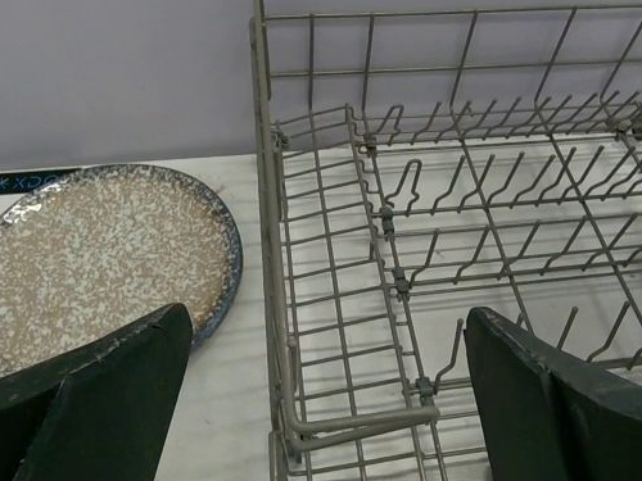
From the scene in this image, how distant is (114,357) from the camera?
10.4cm

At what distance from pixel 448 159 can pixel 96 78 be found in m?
0.40

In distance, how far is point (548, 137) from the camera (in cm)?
61.2

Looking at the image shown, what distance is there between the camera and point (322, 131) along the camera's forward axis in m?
0.60

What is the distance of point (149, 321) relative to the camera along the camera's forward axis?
126 millimetres

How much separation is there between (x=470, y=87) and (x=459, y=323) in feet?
0.94

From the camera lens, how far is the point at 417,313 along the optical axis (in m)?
0.49

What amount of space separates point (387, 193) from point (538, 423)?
0.49 m

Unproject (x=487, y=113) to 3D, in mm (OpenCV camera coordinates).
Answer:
(204, -155, 613)

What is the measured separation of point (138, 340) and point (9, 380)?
1.12 inches

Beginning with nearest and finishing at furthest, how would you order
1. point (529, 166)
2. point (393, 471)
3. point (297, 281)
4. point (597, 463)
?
point (597, 463), point (393, 471), point (297, 281), point (529, 166)

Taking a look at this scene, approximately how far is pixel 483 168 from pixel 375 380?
11.69 inches

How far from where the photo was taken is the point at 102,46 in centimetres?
50.0

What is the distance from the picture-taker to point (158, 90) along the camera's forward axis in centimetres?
54.6

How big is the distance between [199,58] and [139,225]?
184mm

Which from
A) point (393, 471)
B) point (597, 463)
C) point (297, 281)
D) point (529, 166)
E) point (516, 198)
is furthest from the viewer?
point (529, 166)

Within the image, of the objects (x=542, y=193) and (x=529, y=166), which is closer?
(x=542, y=193)

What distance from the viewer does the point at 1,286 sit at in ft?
1.63

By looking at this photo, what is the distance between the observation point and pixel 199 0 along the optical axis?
47.6 cm

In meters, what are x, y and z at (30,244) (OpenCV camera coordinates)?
(-0.298, 0.004, 0.528)

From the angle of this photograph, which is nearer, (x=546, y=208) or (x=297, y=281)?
(x=297, y=281)

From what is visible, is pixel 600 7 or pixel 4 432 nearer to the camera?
pixel 4 432

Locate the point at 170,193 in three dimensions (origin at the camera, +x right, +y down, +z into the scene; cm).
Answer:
(-16.6, -5.2, 56.6)
